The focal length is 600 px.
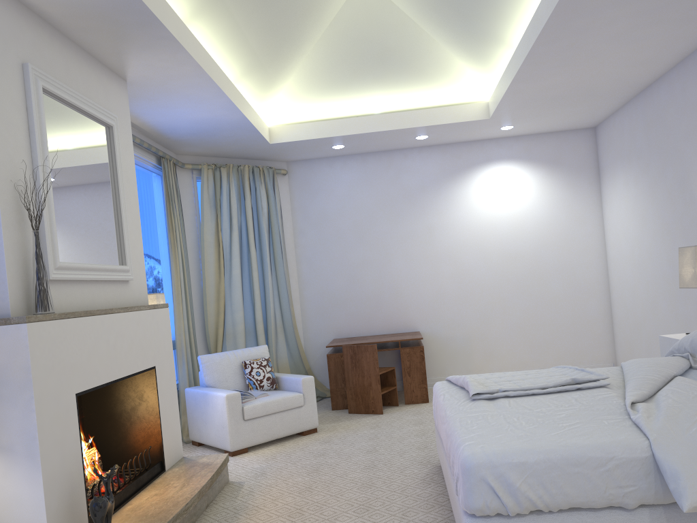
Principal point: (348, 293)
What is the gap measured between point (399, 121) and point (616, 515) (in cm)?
409

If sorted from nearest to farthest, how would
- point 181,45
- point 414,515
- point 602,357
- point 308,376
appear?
point 414,515 → point 181,45 → point 308,376 → point 602,357

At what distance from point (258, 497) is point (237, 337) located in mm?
2547

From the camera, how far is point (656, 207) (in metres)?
4.89

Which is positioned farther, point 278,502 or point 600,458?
point 278,502

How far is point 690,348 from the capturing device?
3433 millimetres

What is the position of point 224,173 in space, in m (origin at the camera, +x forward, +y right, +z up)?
(5.78, -1.19, 1.16)

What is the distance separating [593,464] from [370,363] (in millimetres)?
3262

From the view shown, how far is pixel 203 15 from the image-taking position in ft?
11.7

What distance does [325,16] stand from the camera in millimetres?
4609

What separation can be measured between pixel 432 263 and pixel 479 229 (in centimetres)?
59

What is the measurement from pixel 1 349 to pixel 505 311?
4.89 meters

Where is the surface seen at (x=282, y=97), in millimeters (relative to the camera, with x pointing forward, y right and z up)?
(5378, -586, 1756)

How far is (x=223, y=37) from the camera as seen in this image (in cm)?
393

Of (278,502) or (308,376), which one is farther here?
(308,376)

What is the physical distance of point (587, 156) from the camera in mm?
6120

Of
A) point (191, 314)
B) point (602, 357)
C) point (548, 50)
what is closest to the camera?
point (548, 50)

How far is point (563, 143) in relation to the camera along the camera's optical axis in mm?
6133

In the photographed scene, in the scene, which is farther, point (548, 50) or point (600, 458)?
point (548, 50)

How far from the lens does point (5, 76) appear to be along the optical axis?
2.48 meters

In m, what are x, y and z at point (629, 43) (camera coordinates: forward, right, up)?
(3.83, 1.78, 1.59)

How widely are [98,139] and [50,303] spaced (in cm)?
114

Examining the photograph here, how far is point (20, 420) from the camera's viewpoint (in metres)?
2.31
